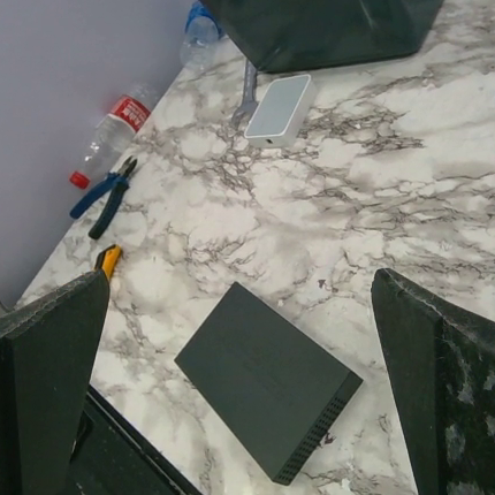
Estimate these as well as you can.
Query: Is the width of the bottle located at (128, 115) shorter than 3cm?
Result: nope
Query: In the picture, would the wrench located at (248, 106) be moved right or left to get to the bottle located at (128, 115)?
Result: left
